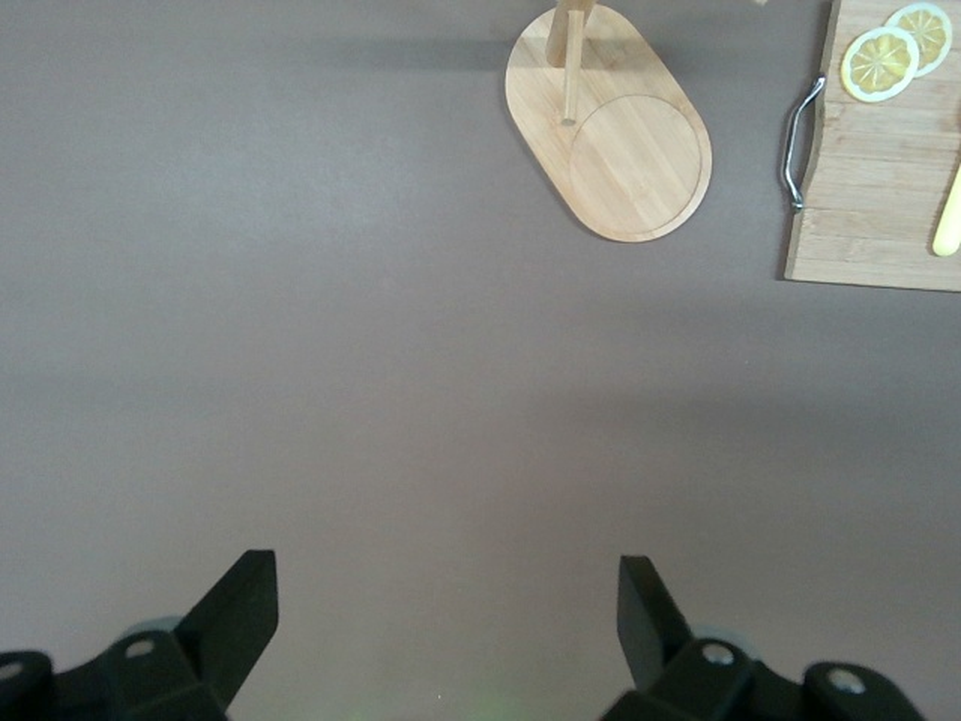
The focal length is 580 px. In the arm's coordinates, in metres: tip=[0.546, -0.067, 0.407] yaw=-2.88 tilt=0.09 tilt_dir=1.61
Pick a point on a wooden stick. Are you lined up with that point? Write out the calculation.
Wooden stick: at (575, 29)
Where the gripper would land: (483, 355)
Offset right in the picture ≈ 0.068 m
Offset up in the picture ≈ 0.239 m
Picture right, in the arm's axes = (cos(yaw), sin(yaw)) = (cos(-2.88), sin(-2.88)) = (-0.966, -0.259)
Picture up, in the arm's axes = (-sin(yaw), cos(yaw)) = (0.259, -0.966)
Move = offset right * picture right + offset up * picture up = 0.068 * (-0.966, -0.259) + 0.239 * (0.259, -0.966) = (-0.004, -0.248) m
Goal = tip + move = (0.546, -0.067) + (-0.004, -0.248) = (0.542, -0.315) m
Distance to move = sqrt((-0.004)^2 + (-0.248)^2) = 0.248 m
Lined up (within 0.02 m)? 0.248 >= 0.02, so no
